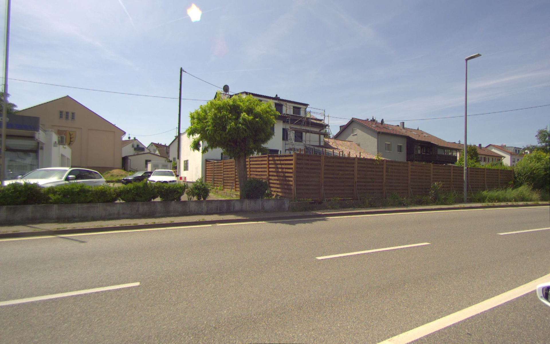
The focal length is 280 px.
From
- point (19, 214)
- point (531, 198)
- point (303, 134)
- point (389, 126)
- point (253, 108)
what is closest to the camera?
point (19, 214)

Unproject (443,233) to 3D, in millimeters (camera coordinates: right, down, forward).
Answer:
(4340, 1479, 7335)

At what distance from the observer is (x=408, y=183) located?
1460cm

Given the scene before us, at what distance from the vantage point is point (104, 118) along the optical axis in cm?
4757

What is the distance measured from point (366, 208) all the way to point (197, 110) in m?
7.34

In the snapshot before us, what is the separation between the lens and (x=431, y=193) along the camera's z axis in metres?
14.9

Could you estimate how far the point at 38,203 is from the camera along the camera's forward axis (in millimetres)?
7547

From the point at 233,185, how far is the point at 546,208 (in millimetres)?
15796

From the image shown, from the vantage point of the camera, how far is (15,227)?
653 centimetres

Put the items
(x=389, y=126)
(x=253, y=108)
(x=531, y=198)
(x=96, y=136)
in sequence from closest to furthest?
(x=253, y=108), (x=531, y=198), (x=389, y=126), (x=96, y=136)

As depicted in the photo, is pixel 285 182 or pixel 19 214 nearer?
pixel 19 214

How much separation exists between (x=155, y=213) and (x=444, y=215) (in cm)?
1024

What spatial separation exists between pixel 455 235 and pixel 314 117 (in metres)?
25.6

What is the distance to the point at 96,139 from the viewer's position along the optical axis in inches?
1851

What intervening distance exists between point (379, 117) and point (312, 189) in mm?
35663

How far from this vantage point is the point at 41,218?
7551 millimetres

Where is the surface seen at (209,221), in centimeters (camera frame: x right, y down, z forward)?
(-197, 132, 821)

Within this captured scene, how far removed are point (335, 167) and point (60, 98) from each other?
49.7 meters

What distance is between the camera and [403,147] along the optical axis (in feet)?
141

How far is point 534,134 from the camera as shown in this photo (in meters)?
26.8

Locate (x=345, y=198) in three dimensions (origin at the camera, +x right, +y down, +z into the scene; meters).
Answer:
(2.96, 0.99, 12.13)

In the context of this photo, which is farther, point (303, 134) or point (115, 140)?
point (115, 140)

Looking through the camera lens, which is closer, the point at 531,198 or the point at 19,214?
the point at 19,214
